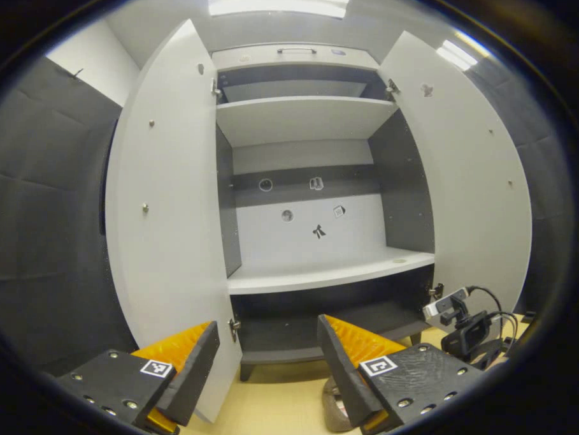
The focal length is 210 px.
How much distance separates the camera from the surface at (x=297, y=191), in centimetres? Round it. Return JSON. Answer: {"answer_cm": 65}
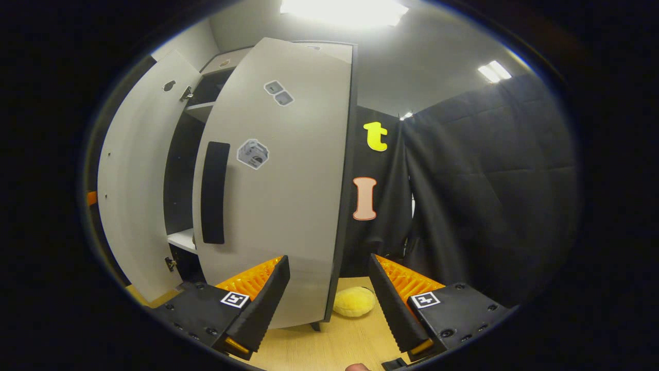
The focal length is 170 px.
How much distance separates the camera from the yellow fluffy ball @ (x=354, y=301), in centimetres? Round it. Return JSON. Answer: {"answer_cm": 46}
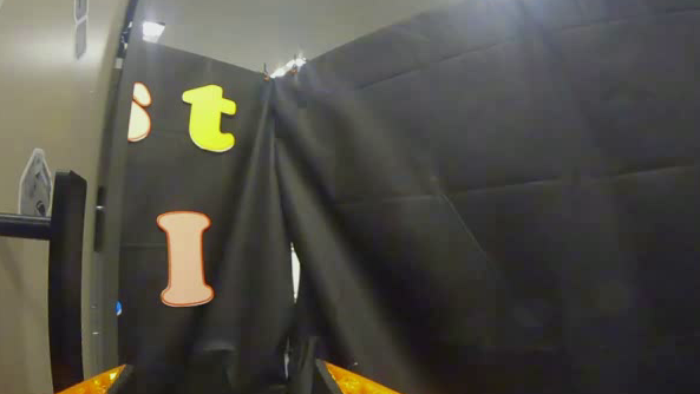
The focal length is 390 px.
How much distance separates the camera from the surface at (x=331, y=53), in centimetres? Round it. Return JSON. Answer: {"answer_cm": 120}
